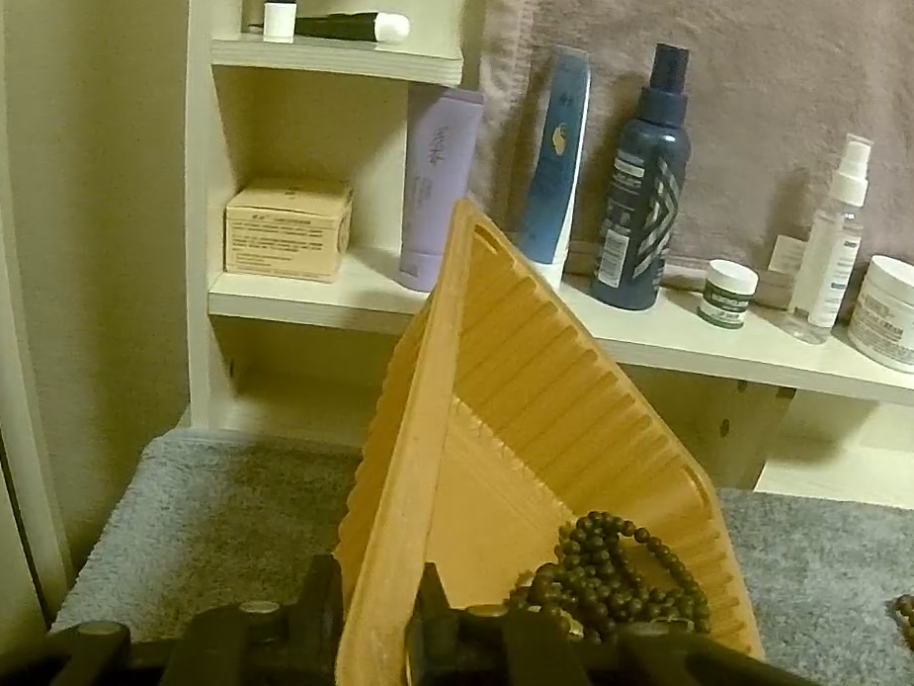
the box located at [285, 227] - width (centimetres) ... 6.7
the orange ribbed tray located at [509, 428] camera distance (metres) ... 0.338
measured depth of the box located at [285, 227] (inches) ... 15.2
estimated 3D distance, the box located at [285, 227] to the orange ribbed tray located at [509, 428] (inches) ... 6.3
